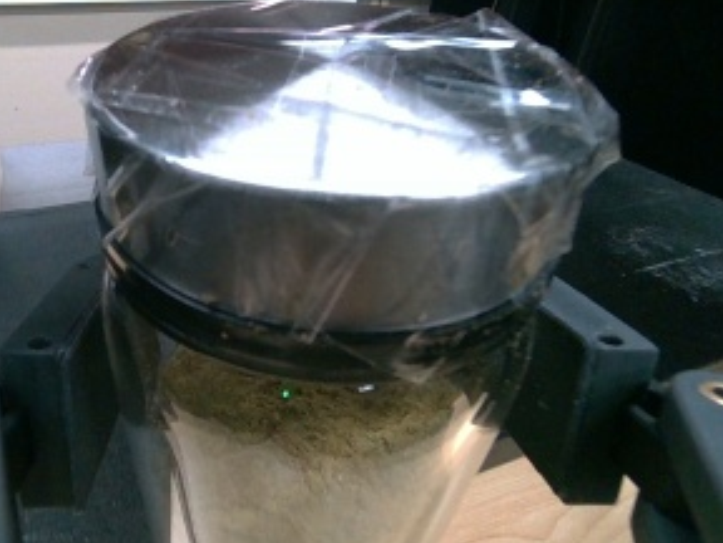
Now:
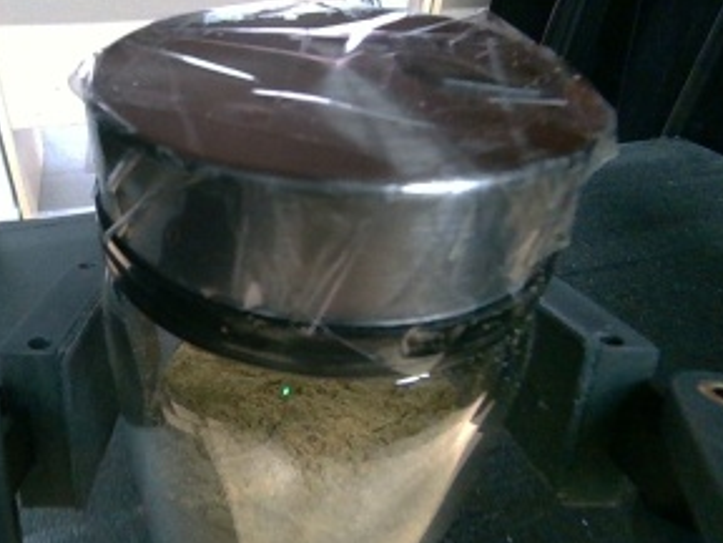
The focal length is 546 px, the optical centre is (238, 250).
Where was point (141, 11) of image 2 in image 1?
[98, 33]
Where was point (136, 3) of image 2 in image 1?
[93, 26]
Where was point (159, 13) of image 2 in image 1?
[116, 35]
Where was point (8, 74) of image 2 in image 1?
out of view
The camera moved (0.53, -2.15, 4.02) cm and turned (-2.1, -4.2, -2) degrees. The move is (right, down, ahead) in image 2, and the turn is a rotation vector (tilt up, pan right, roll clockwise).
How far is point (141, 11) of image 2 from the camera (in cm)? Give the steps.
In image 1: (98, 33)
Lens distortion: small
Without the rotation = (98, 33) rotated by (2.1, 4.2, 2) degrees = (146, 9)
Parallax in x = 146 - 141 = 5 px, too small to triangulate
Depth ≈ 132.1 cm
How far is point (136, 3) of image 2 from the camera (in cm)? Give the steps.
In image 1: (93, 26)
Lens distortion: small
Without the rotation = (93, 26) rotated by (2.1, 4.2, 2) degrees = (141, 2)
Parallax in x = 141 - 136 = 5 px, too small to triangulate
Depth ≈ 131.0 cm
